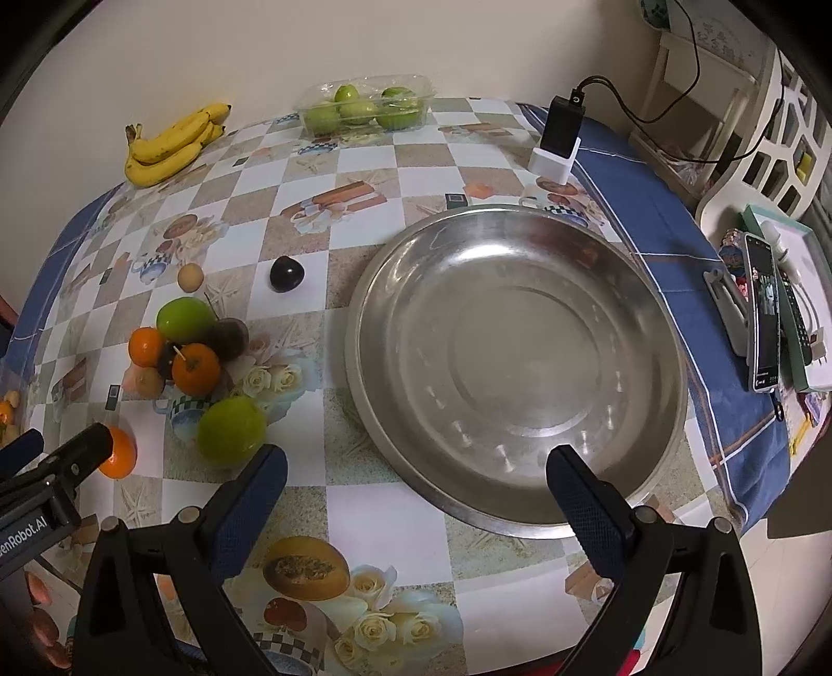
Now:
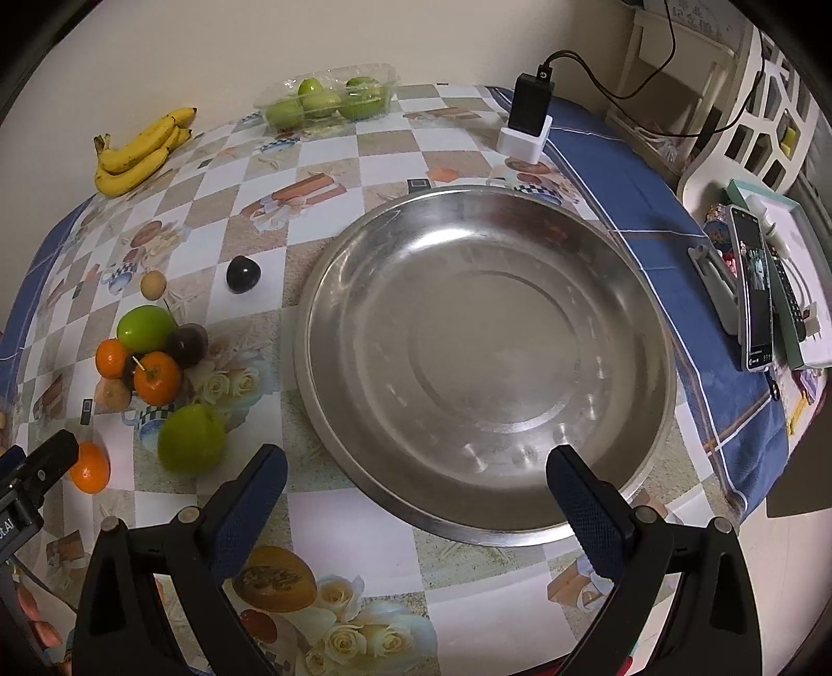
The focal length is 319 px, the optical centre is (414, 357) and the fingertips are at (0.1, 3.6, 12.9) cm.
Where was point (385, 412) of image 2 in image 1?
[424, 413]
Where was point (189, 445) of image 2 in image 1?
[231, 436]
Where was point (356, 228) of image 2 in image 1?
[403, 238]
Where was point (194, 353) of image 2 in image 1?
[234, 347]
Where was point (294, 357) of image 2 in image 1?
[344, 356]
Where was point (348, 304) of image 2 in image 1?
[394, 310]
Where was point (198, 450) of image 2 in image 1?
[239, 441]
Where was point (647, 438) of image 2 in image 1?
[659, 448]
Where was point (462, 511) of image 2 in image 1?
[494, 505]
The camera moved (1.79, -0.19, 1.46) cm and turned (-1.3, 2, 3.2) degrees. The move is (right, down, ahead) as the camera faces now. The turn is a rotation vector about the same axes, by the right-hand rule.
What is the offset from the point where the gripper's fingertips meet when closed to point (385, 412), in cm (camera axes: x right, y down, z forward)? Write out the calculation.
Same point in image 1: (424, 413)
Lens distortion: small
With the camera's turn undone = (424, 413) rotated by (1.3, -2, -3.2) degrees = (416, 405)
Shift in x = 416 - 385 = 31 px
Pixels from centre = 416 - 414 = 2 px
Depth = (focal length * move right - pixels from centre * move ahead) / shift = (319 * 1.79 - 2 * 1.46) / 31 = (571.01 - 2.92) / 31 = 568.09 / 31 = 18.3 cm
Right of the camera = (x - centre x) * depth / focal length = (385 - 414) * 18.3 / 319 = -1.7 cm
Down from the camera = (y - centre y) * depth / focal length = (412 - 357) * 18.3 / 319 = 3.2 cm
Offset = (right, down, depth) - fingertips = (-1.7, 3.2, 18.3) - (0.1, 3.6, 12.9) = (-1.8, -0.4, 5.4) cm
Would closing now pinch that exact spot? no
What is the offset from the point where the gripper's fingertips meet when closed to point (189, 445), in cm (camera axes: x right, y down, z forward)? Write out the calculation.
Same point in image 1: (231, 436)
Lens distortion: too large to triangulate
Depth by eye: about 13.9 cm
Right of the camera: about -12.4 cm
Down from the camera: about 4.8 cm
Offset = (right, down, depth) - fingertips = (-12.4, 4.8, 13.9) - (0.1, 3.6, 12.9) = (-12.5, 1.2, 1.0) cm
Would closing now pinch that exact spot? no
